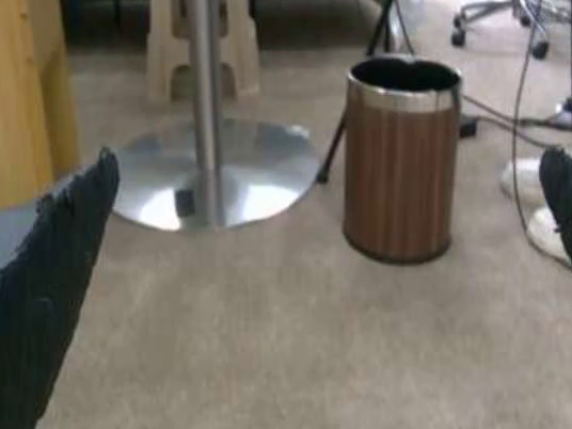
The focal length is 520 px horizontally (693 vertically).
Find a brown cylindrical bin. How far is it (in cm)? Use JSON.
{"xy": [401, 99], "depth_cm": 87.3}
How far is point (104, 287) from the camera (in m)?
0.939
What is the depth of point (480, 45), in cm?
219.0
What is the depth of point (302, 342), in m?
0.813
